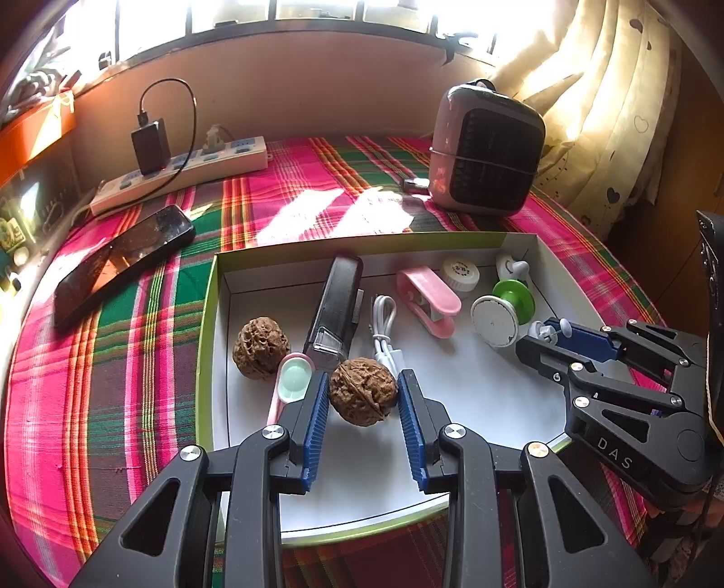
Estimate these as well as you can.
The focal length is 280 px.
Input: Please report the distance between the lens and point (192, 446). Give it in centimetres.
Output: 6.5 centimetres
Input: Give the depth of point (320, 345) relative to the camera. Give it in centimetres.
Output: 12.1 centimetres
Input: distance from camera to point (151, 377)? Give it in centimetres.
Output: 12.4 centimetres
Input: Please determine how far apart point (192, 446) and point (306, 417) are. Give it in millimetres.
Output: 39 millimetres
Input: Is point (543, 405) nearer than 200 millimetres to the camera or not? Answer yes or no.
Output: yes
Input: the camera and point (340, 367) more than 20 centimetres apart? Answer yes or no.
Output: no
